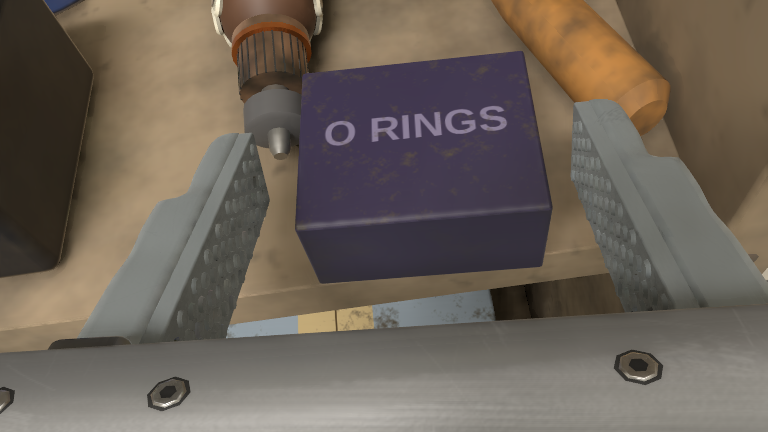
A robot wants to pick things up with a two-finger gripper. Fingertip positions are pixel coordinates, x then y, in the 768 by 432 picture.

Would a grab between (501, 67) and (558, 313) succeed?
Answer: Yes

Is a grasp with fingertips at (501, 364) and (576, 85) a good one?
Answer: No

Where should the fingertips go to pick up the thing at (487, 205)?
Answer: [[278, 195], [573, 172]]

